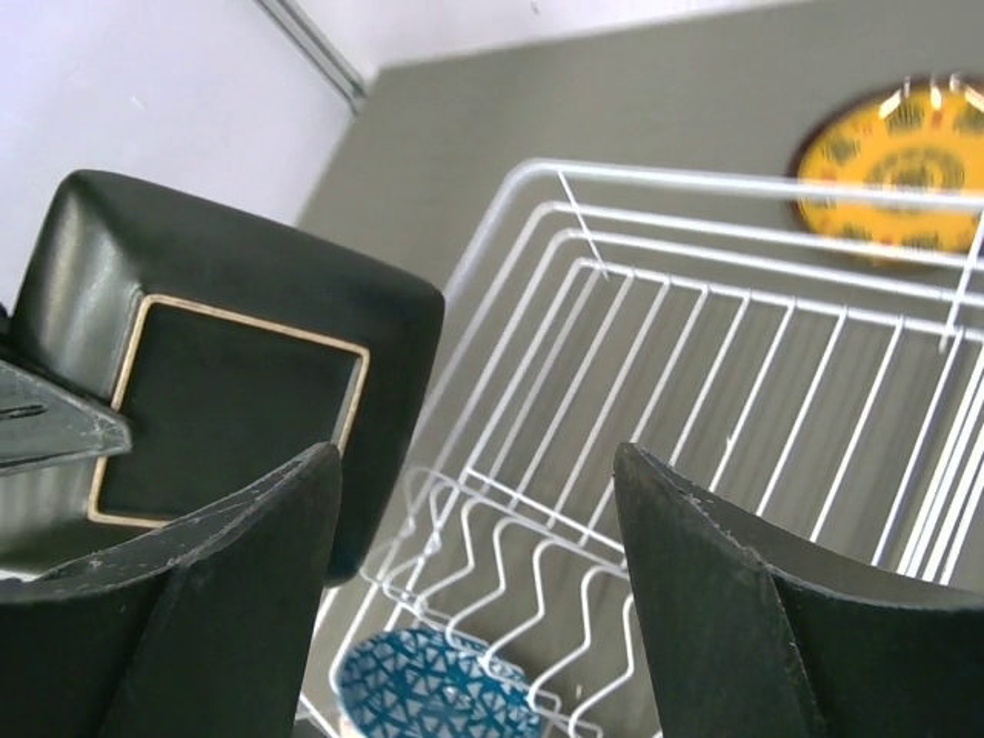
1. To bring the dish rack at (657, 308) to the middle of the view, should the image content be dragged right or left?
Left.
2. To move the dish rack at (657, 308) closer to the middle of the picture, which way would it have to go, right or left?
Left.
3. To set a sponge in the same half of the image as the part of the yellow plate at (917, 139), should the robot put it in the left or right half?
Right.
